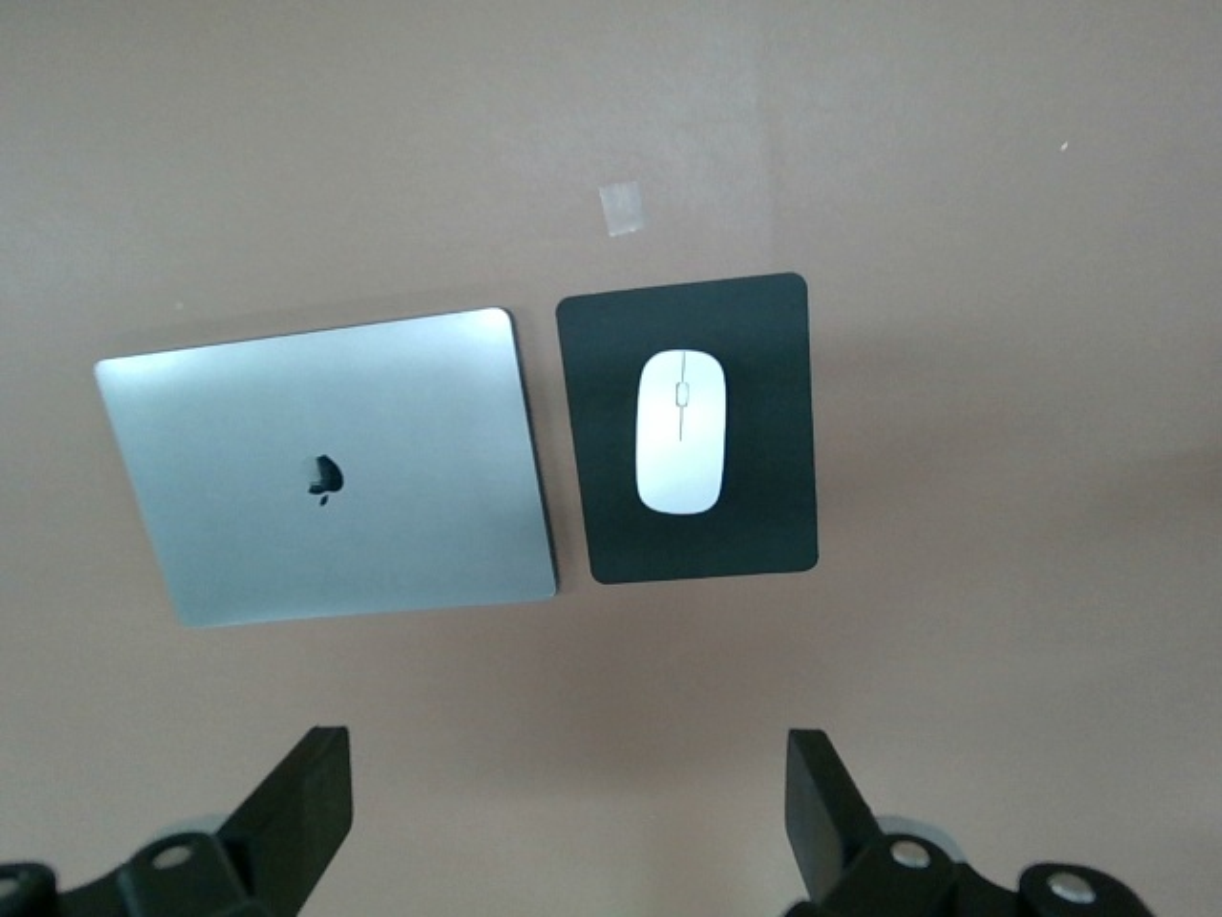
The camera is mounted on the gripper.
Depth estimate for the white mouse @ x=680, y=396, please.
48.7 cm
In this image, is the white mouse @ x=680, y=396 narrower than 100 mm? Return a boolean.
true
